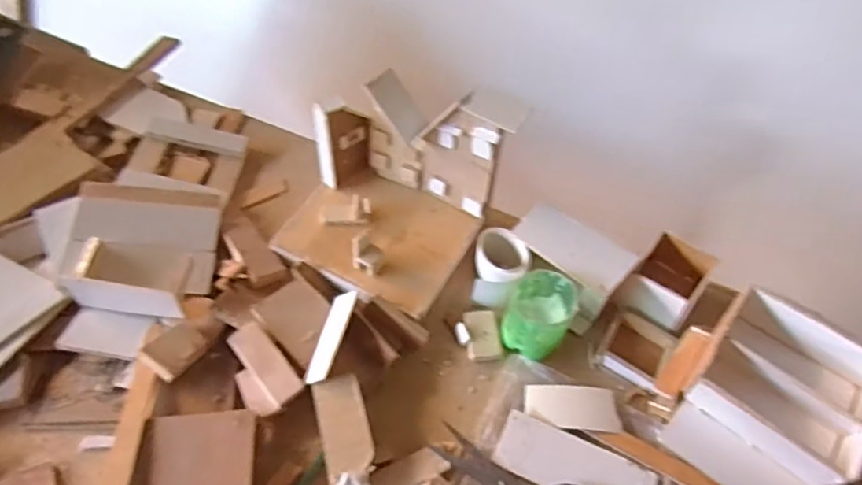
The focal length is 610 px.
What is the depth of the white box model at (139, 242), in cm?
58.6
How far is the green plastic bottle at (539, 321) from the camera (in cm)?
55.7
